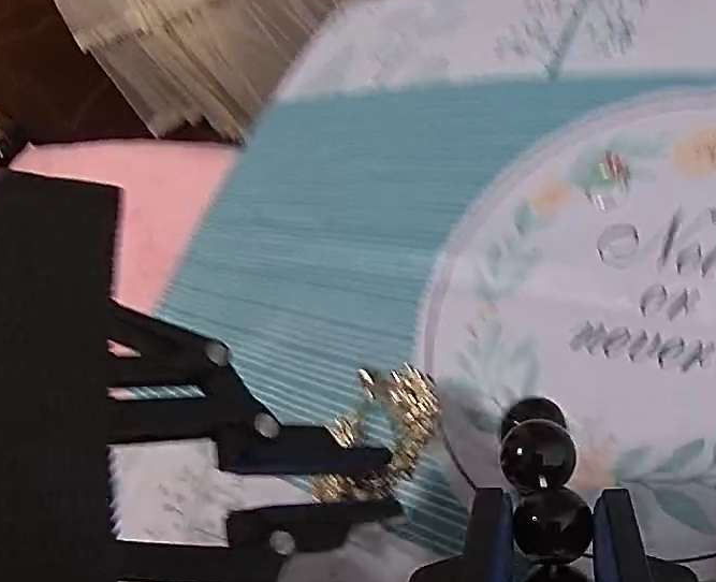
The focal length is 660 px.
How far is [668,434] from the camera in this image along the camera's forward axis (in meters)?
0.190

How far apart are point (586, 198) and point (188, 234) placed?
1.936 ft

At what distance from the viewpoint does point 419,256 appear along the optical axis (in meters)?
0.305

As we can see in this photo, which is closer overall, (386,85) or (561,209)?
(561,209)

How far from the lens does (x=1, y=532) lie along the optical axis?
7.9cm

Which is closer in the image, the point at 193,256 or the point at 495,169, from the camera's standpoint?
the point at 495,169

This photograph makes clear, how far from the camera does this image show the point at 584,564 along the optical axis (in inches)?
4.60

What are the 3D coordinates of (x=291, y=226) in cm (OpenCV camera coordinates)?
(-4.0, -3.8, 38.6)

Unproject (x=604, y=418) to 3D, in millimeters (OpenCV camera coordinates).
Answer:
(83, 43, 207)

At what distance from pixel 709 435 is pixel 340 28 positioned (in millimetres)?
428

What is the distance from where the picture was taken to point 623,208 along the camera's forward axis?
247 mm

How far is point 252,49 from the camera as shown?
1.531m

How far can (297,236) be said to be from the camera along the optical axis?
1.233 feet

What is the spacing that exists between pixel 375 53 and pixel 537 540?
0.390m

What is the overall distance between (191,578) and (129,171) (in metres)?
0.957

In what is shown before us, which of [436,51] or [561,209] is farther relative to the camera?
[436,51]

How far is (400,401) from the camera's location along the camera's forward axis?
10.25 inches
